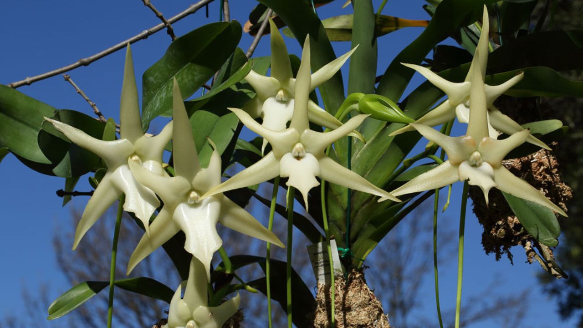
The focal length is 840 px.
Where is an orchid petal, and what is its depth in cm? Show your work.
Position in the image: (183, 139)
Endpoints: (174, 79), (188, 180)
Apparent size = sqrt((188 - 174)**2 + (180 - 79)**2) = 102 px
Real size ~ 6.7 cm
Distance = focal length * real size / apparent size = 840 * 6.7 / 102 = 55.2 cm
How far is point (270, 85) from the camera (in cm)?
63.5
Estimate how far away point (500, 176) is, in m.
0.564
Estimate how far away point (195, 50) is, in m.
0.695
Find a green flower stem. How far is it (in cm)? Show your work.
Position in the image: (329, 253)
Endpoints: (322, 180), (335, 325)
Apparent size = sqrt((335 - 322)**2 + (325 - 180)**2) = 146 px
Real size ~ 10.8 cm
Distance = focal length * real size / apparent size = 840 * 10.8 / 146 = 62.1 cm
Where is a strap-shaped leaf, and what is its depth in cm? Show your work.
Position in the image: (97, 287)
Endpoints: (49, 305), (166, 286)
Apparent size = sqrt((166 - 49)**2 + (305 - 286)**2) = 119 px
Real size ~ 10.0 cm
Distance = focal length * real size / apparent size = 840 * 10.0 / 119 = 70.6 cm
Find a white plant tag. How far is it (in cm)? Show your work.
Position in the image: (324, 261)
Endpoints: (320, 243), (328, 284)
Apparent size = sqrt((328 - 320)**2 + (284 - 243)**2) = 42 px
Real size ~ 3.6 cm
Distance = focal length * real size / apparent size = 840 * 3.6 / 42 = 72.0 cm
